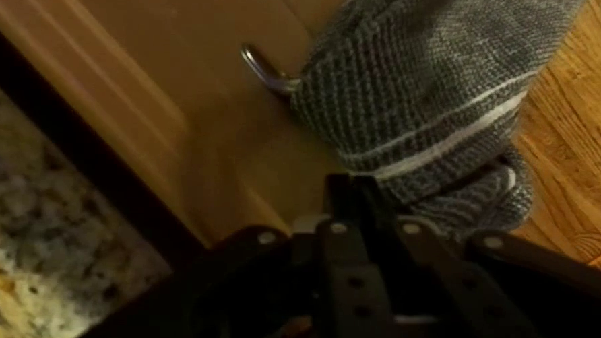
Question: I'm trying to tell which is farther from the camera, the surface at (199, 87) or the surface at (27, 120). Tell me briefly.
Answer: My answer is the surface at (199, 87).

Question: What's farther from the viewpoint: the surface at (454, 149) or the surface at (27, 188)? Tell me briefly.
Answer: The surface at (454, 149) is farther.

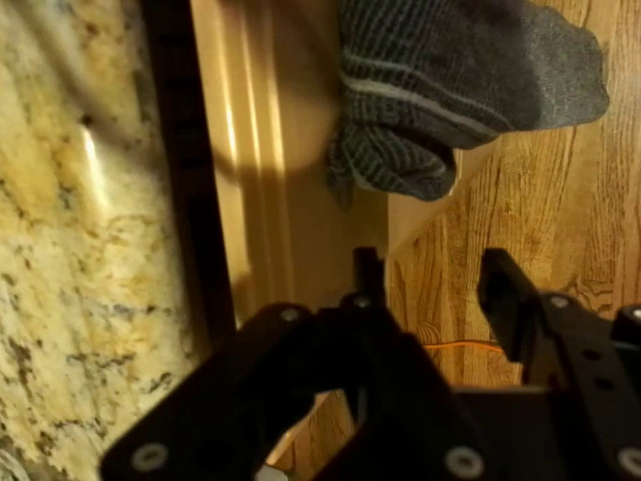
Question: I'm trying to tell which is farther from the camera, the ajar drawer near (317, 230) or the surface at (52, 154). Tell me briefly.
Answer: My answer is the ajar drawer near (317, 230).

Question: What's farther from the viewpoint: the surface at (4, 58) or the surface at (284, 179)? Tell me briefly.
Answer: The surface at (284, 179) is farther.

